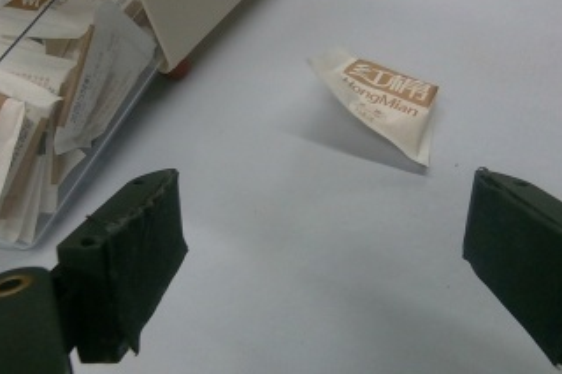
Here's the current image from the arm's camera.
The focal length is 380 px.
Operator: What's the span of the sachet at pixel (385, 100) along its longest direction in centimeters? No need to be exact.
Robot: 6 cm
